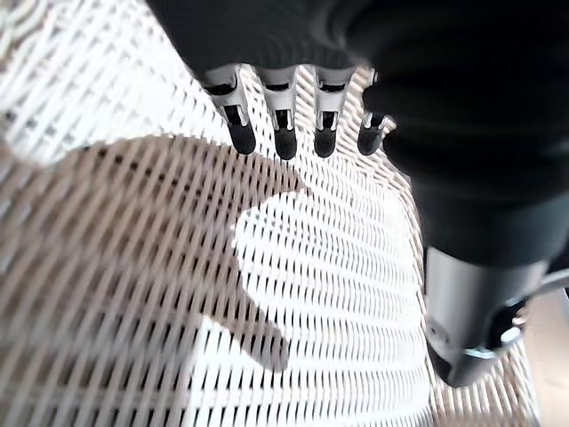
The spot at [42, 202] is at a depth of 9.7 centimetres.
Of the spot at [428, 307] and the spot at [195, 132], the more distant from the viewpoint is the spot at [195, 132].
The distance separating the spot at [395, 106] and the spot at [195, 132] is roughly 11.7 centimetres.
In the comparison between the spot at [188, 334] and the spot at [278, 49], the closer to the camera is the spot at [278, 49].
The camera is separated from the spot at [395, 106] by 5.6 centimetres.
